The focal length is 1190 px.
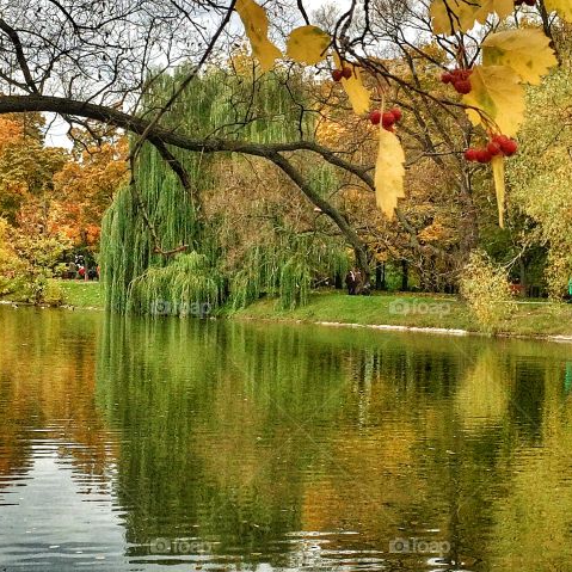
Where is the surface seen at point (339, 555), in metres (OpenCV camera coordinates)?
(0.43, 2.14, 9.39)

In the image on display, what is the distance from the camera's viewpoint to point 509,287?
117 ft

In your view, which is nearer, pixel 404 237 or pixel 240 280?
pixel 404 237

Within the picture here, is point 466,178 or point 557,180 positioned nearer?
point 466,178

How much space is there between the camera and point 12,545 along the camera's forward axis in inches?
380

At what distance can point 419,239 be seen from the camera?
180 inches

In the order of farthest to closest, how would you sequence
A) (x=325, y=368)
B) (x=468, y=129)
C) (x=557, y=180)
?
(x=557, y=180) > (x=325, y=368) > (x=468, y=129)

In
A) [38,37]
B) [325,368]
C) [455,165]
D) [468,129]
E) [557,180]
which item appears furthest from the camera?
[557,180]

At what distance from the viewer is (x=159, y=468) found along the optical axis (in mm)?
13020

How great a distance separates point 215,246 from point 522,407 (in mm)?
22717

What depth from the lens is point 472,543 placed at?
9782 millimetres

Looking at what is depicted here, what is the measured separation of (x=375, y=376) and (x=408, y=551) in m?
13.9

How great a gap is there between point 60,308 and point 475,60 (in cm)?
5263

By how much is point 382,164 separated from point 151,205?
39.1m

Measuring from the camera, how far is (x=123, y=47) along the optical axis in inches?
333

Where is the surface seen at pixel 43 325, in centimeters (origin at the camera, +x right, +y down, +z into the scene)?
(-770, 126, 3876)

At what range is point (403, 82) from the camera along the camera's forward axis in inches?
50.2

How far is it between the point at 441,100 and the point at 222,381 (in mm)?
20789

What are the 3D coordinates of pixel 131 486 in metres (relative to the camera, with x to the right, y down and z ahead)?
(-1.53, 2.01, 12.06)

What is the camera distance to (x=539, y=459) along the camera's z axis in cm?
1406

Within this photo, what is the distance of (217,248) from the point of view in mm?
41176

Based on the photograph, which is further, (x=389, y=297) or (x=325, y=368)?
(x=389, y=297)

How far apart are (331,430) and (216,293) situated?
27998 mm
